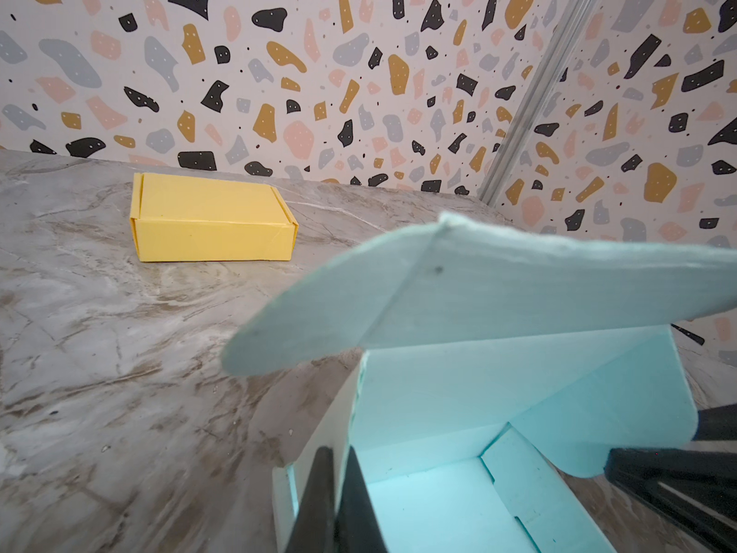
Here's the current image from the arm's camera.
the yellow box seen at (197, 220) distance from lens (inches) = 11.5
